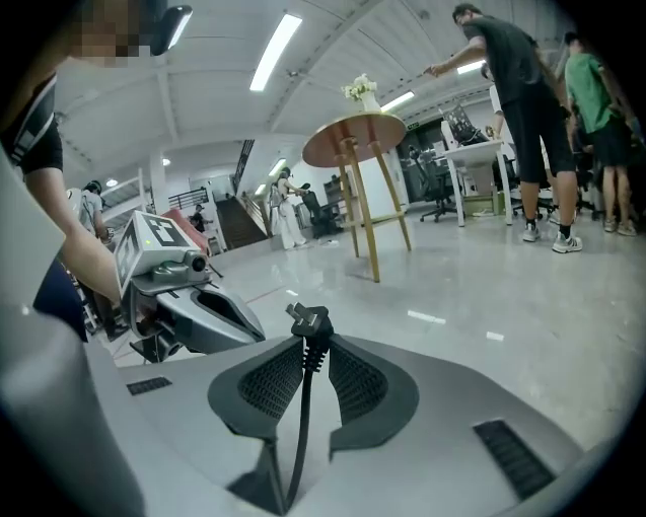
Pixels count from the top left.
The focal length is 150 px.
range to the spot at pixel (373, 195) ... 11 ft
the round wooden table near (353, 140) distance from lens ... 2 ft
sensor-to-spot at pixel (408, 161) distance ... 14 ft
